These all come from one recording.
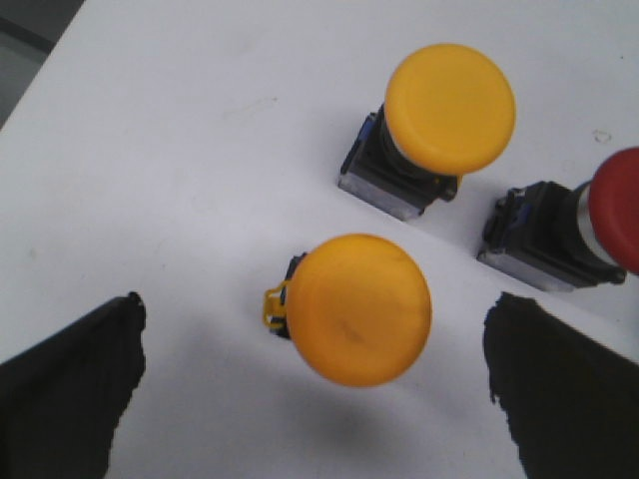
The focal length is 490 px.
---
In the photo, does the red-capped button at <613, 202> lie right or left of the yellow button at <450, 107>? right
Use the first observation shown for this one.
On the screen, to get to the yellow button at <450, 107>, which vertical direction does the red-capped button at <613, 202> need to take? up
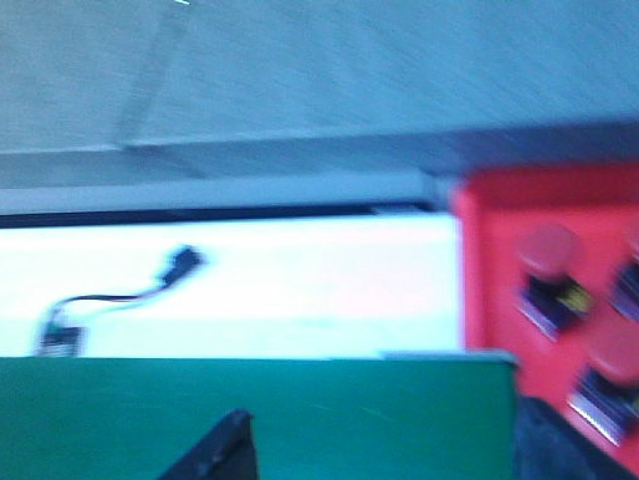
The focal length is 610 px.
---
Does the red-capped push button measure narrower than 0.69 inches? nope
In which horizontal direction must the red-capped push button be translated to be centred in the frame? left
